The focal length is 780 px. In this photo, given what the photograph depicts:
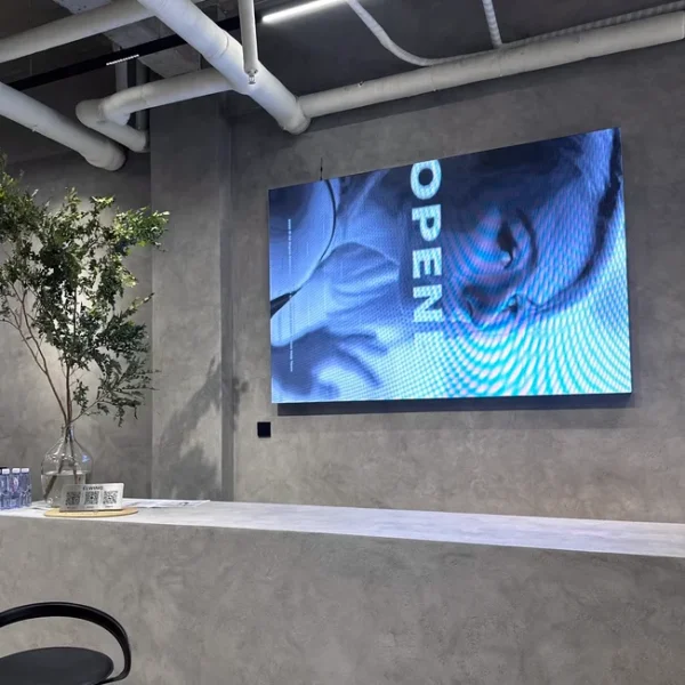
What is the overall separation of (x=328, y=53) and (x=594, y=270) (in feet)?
6.61

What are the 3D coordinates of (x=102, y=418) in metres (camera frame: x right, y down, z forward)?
(-1.58, 0.50, 5.14)

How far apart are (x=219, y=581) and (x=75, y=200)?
74.0 inches

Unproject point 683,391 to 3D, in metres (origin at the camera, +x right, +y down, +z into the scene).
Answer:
(1.56, 0.22, 3.58)

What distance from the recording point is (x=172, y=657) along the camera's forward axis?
111 inches

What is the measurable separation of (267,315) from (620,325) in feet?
6.55

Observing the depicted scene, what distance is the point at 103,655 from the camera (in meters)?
2.21

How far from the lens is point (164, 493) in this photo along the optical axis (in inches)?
184

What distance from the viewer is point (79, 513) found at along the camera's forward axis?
3170 millimetres

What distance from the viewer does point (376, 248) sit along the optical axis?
4.25 metres

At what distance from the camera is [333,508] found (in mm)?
3303

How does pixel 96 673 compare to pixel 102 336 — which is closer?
pixel 96 673

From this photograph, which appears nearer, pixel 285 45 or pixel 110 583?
pixel 110 583

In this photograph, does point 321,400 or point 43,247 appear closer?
point 43,247

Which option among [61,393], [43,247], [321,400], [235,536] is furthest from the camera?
[61,393]

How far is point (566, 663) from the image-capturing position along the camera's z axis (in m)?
2.16

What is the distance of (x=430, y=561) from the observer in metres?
2.37

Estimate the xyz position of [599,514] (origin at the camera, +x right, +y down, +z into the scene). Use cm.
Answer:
(122, 82, 370)

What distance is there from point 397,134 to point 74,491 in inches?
99.0

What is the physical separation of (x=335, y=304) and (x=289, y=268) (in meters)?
0.37

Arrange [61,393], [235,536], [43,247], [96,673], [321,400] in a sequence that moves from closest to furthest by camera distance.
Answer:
1. [96,673]
2. [235,536]
3. [43,247]
4. [321,400]
5. [61,393]

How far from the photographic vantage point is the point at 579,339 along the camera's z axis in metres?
3.70

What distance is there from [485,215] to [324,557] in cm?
212
